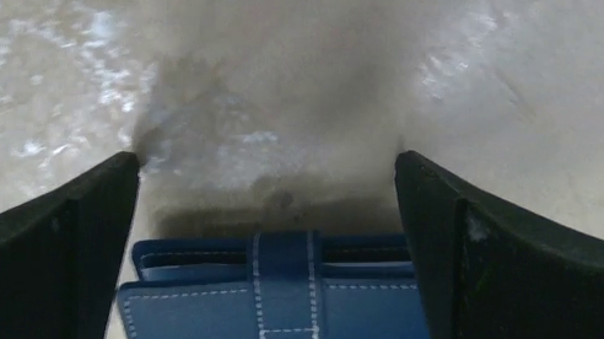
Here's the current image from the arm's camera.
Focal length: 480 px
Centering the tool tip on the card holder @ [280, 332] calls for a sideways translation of 4 millimeters to the right.
